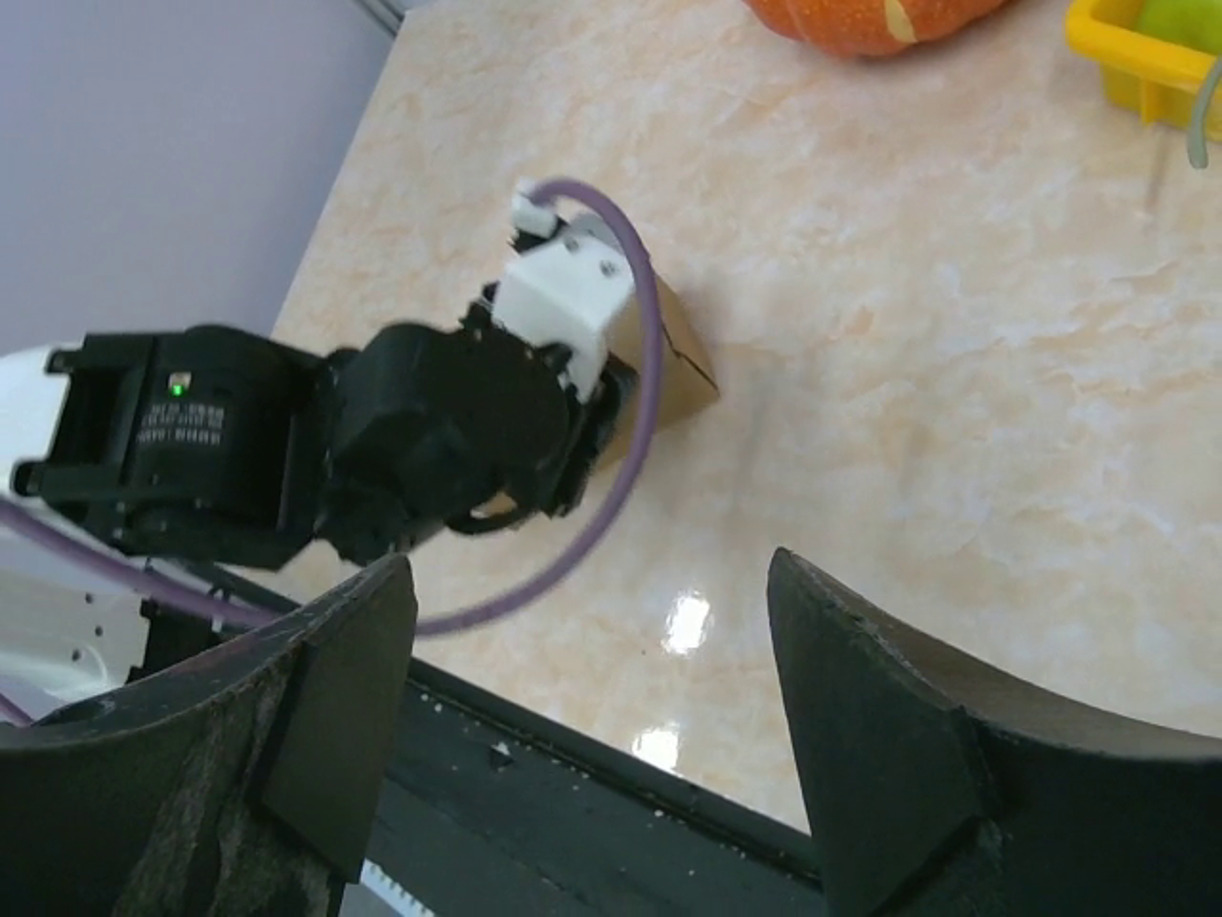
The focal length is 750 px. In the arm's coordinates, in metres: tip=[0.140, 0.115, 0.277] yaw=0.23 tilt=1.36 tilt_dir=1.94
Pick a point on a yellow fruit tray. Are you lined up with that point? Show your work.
Yellow fruit tray: at (1152, 77)
Going straight down, the gripper lands at: (912, 710)
Offset right in the image ≈ 0.163 m
Offset up in the image ≈ 0.257 m
Image right, in the arm's axes = (cos(yaw), sin(yaw)) = (cos(0.23), sin(0.23)) = (0.974, 0.228)
Image up, in the arm's axes = (-sin(yaw), cos(yaw)) = (-0.228, 0.974)
Move = offset right × image right + offset up × image up = 0.163 × (0.974, 0.228) + 0.257 × (-0.228, 0.974) = (0.100, 0.287) m
Target = tip + move = (0.140, 0.115) + (0.100, 0.287) = (0.240, 0.402) m
Length of the move = √(0.100² + 0.287²) = 0.304 m
Lined up (within 0.02 m)? 0.304 ≥ 0.02, so no
